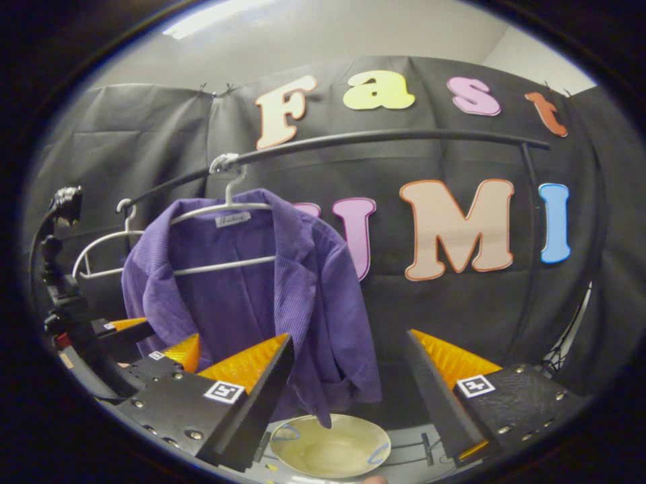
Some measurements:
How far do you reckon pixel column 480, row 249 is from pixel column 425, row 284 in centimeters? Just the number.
22.5
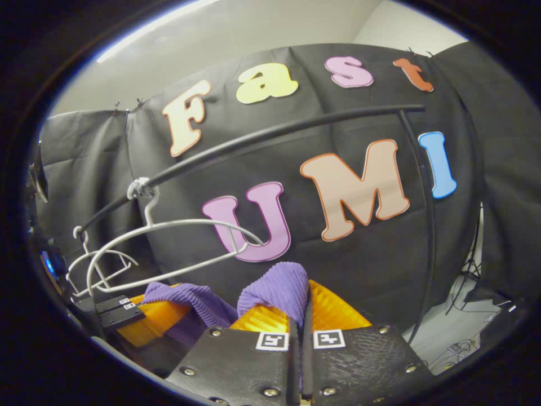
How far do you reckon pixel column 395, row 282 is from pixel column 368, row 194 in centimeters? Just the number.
44.5
